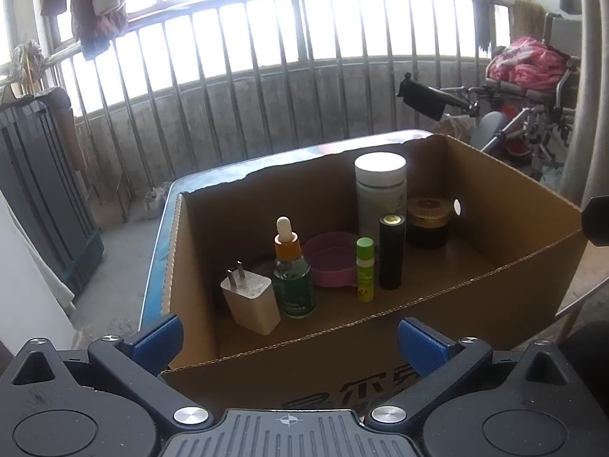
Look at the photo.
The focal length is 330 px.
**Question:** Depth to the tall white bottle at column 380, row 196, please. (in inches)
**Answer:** Approx. 12.0in

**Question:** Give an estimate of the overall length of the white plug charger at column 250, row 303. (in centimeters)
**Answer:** Approx. 6.6cm

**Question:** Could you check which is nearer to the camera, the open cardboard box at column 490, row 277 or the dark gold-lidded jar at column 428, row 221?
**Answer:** The open cardboard box

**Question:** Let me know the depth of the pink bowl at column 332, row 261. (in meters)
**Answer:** Approx. 0.348m

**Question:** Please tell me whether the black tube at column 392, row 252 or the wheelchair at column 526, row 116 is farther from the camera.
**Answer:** The wheelchair

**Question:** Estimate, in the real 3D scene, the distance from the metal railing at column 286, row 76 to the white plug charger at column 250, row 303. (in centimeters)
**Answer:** Approx. 157.6cm

